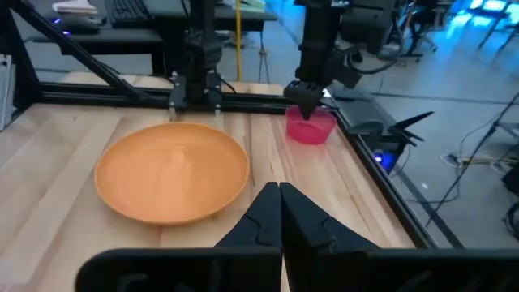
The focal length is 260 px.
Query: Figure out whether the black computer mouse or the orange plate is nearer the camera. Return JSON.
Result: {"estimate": "orange plate"}
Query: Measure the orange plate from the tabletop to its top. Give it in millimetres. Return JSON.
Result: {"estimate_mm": 26}
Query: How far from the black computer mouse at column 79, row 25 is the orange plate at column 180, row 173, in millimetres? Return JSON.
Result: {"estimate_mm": 686}
